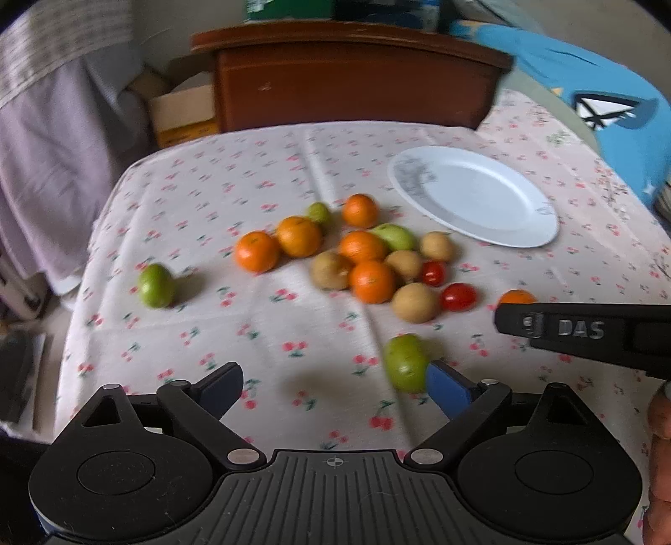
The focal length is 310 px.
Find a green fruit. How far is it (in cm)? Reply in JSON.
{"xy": [406, 362], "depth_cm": 16.8}
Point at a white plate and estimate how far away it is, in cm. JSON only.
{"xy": [469, 192], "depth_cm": 32.7}
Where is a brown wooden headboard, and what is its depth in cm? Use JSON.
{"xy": [283, 72], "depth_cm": 35.4}
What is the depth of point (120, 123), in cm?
39.8
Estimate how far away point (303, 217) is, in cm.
24.1
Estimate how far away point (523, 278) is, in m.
0.243
